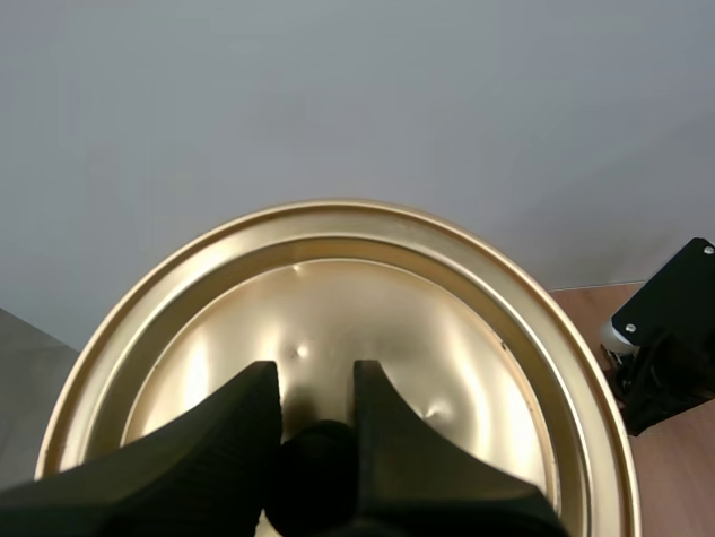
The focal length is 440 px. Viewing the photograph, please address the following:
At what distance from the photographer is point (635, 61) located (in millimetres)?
279

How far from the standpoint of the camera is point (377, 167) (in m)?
0.34

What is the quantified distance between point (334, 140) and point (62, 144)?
7.54 inches

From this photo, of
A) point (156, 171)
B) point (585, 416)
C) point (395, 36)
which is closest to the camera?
point (585, 416)

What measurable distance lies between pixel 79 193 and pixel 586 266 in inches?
19.57

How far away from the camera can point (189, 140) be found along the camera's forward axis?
31.3 cm

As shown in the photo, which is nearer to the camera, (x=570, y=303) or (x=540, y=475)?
(x=540, y=475)

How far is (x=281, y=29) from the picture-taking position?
0.25 metres

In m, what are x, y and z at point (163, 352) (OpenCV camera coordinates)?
(-0.063, 0.027, 0.143)

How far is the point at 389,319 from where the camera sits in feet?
0.45

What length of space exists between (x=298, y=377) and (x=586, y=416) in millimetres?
82

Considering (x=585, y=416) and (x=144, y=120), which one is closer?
(x=585, y=416)

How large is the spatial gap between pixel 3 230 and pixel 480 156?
409 mm

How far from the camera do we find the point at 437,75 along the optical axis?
280mm

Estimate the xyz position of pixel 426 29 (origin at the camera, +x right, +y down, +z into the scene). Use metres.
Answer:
(0.040, -0.140, 0.255)

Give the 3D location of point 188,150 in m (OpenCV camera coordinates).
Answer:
(-0.124, -0.086, 0.321)

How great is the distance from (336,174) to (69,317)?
387 millimetres

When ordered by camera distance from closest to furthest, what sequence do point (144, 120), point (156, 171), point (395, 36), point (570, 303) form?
point (395, 36) < point (144, 120) < point (156, 171) < point (570, 303)

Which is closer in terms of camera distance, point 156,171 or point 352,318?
point 352,318

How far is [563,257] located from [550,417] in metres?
0.38

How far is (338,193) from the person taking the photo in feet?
1.20

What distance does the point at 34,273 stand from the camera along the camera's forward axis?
438mm

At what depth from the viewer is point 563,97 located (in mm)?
298
